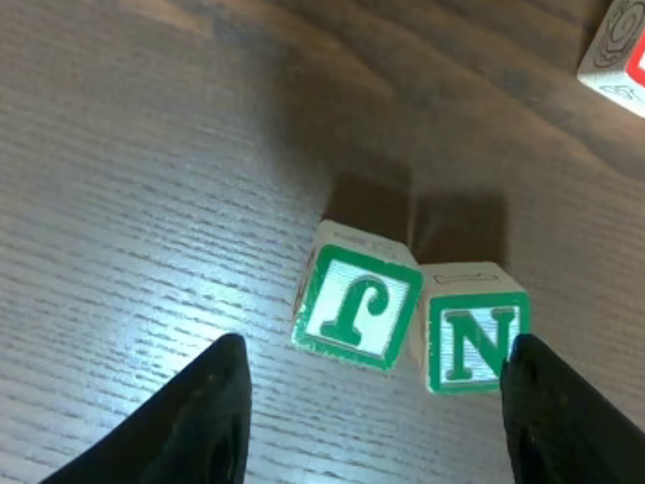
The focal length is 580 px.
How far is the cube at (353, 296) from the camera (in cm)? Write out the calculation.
Physical span: about 3.2 cm
Edges: (300, 279), (411, 315)
Span in the image = sqrt((411 - 300)^2 + (315 - 279)^2) = 117 px
Depth = focal length * physical span / span in the image = 580 * 3.2 / 117 = 15.9 cm
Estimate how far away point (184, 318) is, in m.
0.183
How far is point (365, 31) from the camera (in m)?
0.181
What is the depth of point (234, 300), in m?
0.185
